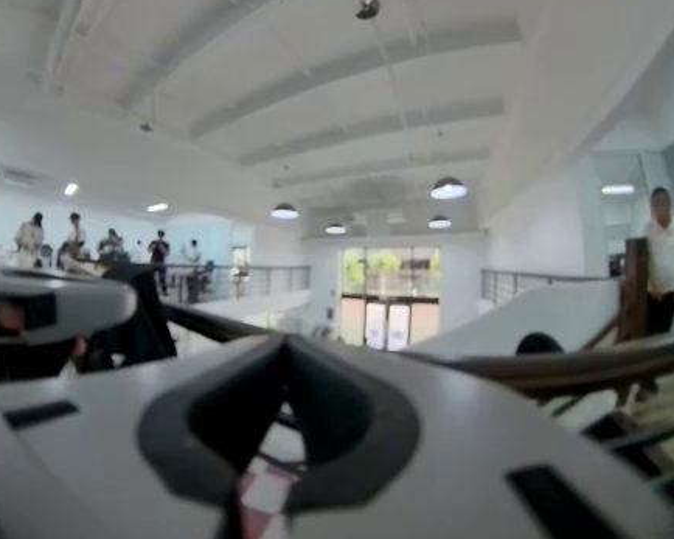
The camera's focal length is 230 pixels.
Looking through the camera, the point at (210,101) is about 2.79 meters away.
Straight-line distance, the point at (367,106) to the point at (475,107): 1.81 meters.
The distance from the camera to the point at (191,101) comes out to 2.66 meters.
